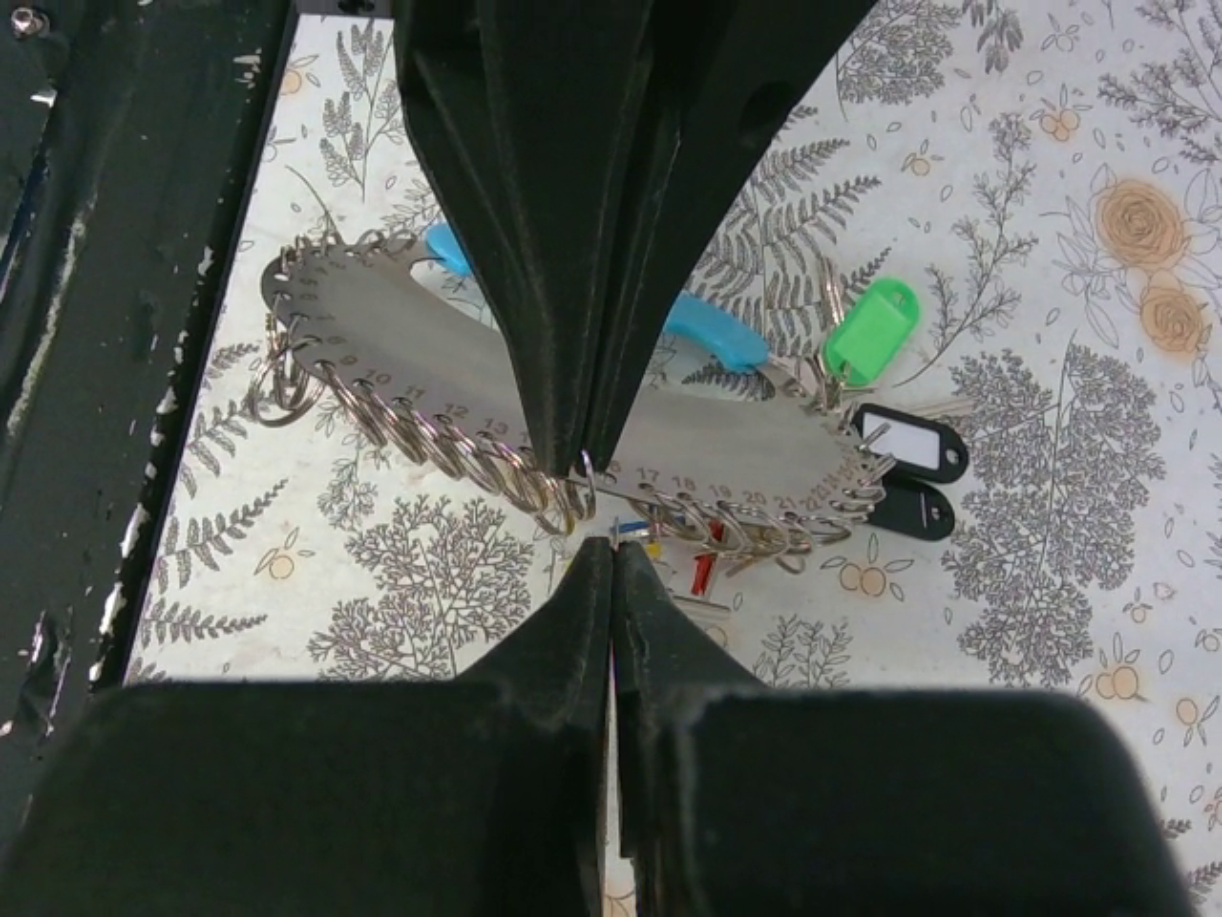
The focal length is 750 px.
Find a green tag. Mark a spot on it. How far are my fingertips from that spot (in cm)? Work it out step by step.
Where the fingertips would meet: at (614, 560), depth ≈ 14.9 cm
Green tag: at (884, 316), depth ≈ 25.9 cm
Forward = object depth - fingertip depth = 25.9 - 14.9 = 11.0 cm
Right of the fingertips ≈ 9.4 cm
Down from the fingertips ≈ -7.1 cm
Total distance = √(forward² + right² + down²) = √(11.0² + 9.4² + (-7.1)²) = 16.1 cm
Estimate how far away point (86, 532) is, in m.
0.227
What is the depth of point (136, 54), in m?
0.259
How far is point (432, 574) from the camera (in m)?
0.237
